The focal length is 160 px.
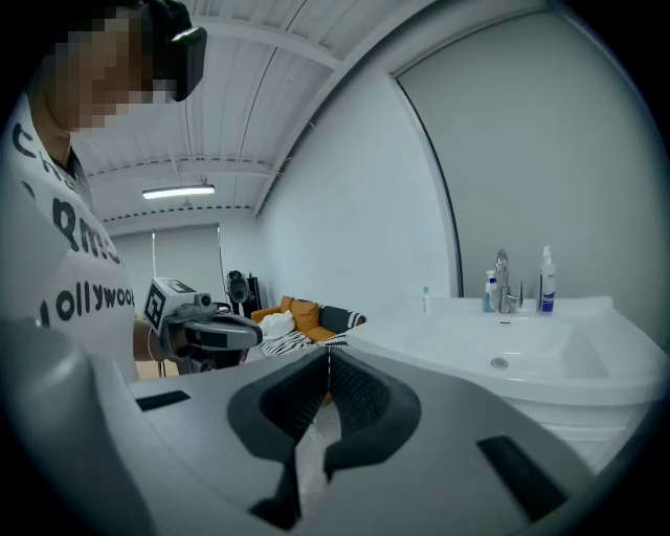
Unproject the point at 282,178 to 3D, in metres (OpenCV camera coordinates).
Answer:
(-0.789, -1.430, 2.213)

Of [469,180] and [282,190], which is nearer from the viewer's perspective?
[469,180]

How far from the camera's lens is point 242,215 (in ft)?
11.701

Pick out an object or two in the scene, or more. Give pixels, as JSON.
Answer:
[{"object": "sink", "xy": [503, 351]}]

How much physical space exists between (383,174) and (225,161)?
234.7 cm

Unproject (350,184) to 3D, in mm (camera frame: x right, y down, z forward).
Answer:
(134, -649, 1116)

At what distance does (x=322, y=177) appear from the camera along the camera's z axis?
1.382 m

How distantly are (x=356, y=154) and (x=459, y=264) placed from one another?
101.8 cm

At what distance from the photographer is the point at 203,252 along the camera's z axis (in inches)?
124.02

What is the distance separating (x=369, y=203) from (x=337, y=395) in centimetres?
108.5

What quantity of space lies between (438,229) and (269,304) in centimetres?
371.2

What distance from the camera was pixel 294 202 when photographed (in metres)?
1.919

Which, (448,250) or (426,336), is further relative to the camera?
(448,250)

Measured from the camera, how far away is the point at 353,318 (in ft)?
3.893

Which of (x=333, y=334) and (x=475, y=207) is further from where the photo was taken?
(x=333, y=334)

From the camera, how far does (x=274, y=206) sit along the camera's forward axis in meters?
2.585

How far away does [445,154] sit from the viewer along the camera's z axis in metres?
0.682

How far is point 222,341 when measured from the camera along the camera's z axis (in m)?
0.163
